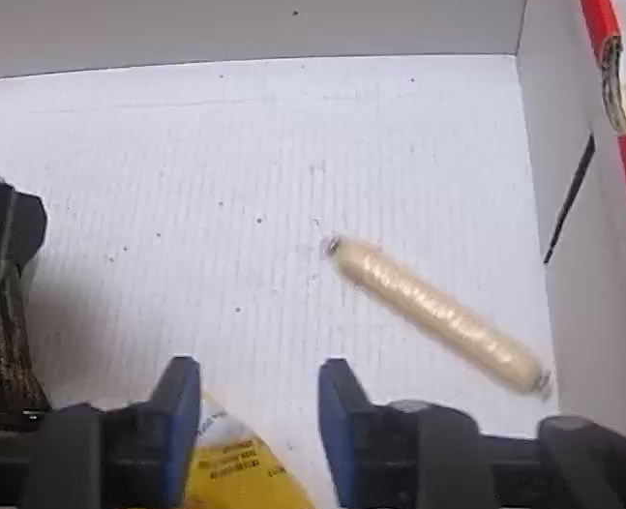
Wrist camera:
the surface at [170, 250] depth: 26.0 centimetres
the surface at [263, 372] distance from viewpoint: 23.7 centimetres
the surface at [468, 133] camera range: 27.2 centimetres
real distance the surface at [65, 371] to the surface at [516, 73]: 21.0 centimetres
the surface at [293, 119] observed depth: 28.2 centimetres
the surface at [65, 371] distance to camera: 24.2 centimetres
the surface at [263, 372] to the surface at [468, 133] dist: 12.0 centimetres
